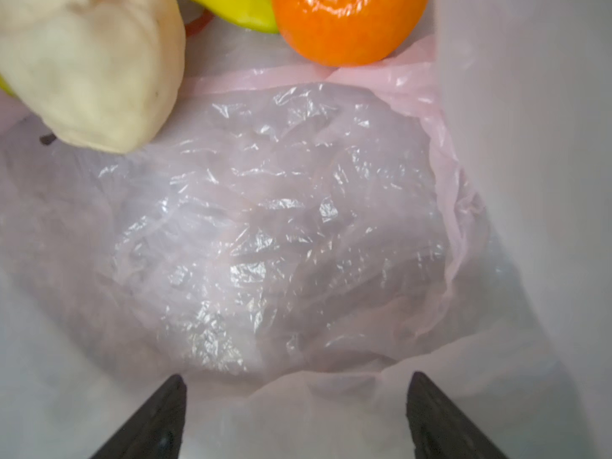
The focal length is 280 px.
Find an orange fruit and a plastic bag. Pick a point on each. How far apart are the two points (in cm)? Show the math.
Orange fruit: pixel (347, 19), depth ≈ 10.1 cm
Plastic bag: pixel (276, 256), depth ≈ 13.7 cm
Gap in the image plane ≈ 8.7 cm
Depth gap = 13.7 − 10.1 = 3.6 cm
Distance = √(gap in the image plane² + depth gap²) = √(8.7² + 3.6²) = 9.4 cm
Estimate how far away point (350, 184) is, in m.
0.13
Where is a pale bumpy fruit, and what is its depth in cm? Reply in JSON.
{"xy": [85, 40], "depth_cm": 9.6}
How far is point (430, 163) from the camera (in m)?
0.13
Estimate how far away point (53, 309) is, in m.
0.16
